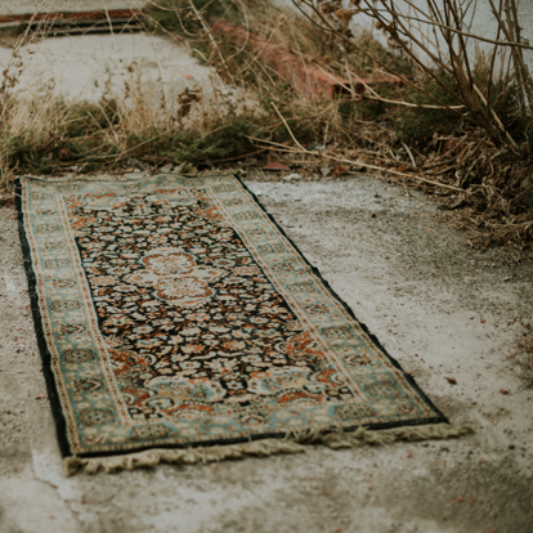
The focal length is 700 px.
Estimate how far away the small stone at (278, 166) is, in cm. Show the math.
Edges: (262, 167), (289, 167)
True size ≈ 20.9 cm
Size in the image = 289 − 262 = 27 px
Distance = focal length × true size / size in the image = 700 × 20.9 / 27 = 541.9 cm
